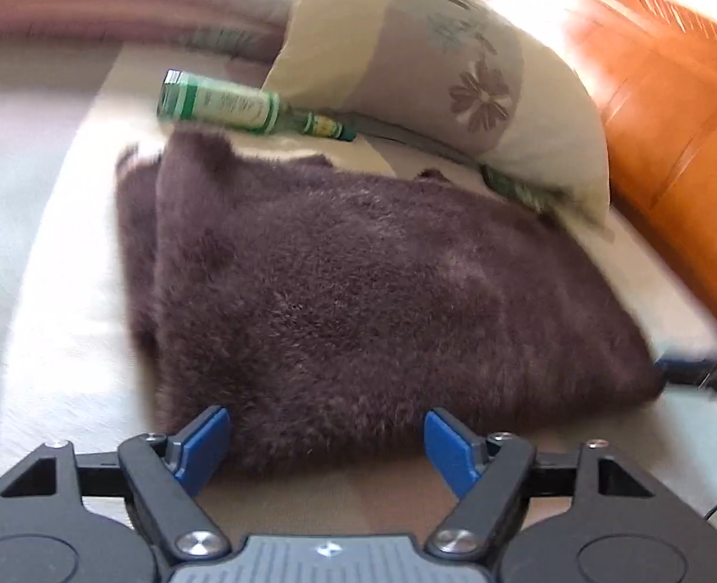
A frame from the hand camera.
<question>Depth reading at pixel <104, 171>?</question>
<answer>The camera depth at pixel <104, 171> is 28.7 cm.</answer>
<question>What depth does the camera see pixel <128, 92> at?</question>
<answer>Measured from the camera, pixel <128, 92> is 41.0 cm away.</answer>
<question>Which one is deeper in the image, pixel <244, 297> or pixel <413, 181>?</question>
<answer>Checking pixel <413, 181> against pixel <244, 297>, the farther from the camera turns out to be pixel <413, 181>.</answer>
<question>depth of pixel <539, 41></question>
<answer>In this image, the depth of pixel <539, 41> is roughly 62.3 cm.</answer>
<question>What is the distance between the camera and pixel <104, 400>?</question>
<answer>Relative to the camera, pixel <104, 400> sits at a depth of 16.5 cm.</answer>
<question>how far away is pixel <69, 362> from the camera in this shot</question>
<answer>The camera's distance to pixel <69, 362> comes out to 16.9 cm.</answer>
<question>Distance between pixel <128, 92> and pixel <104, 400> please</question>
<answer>From pixel <128, 92> to pixel <104, 400> it is 40.0 cm.</answer>
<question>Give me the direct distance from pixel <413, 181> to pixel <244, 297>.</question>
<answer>From pixel <413, 181> to pixel <244, 297> it is 23.8 cm.</answer>
